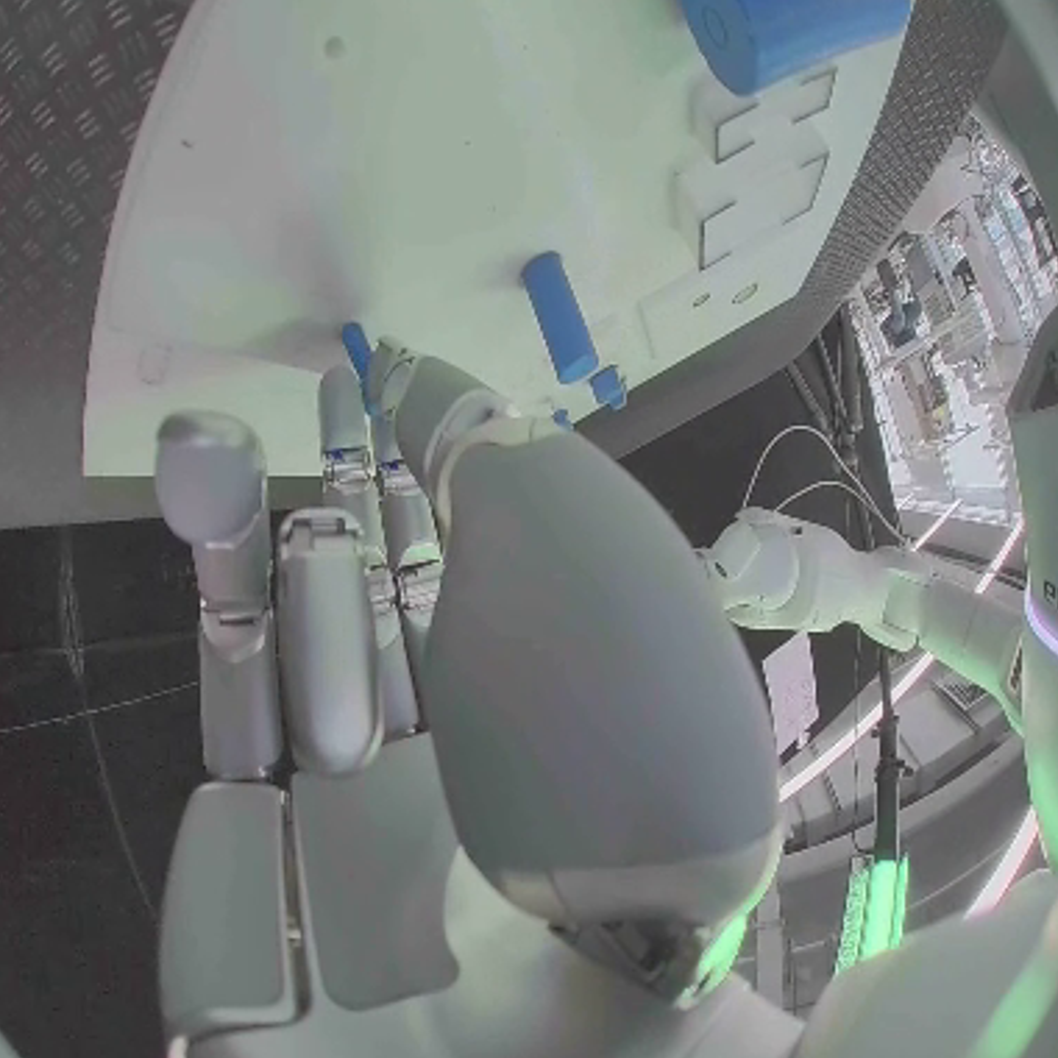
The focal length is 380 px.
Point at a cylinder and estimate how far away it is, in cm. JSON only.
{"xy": [561, 321], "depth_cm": 12.6}
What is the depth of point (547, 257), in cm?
13.1
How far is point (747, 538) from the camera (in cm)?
33.2
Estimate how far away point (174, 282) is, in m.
0.082
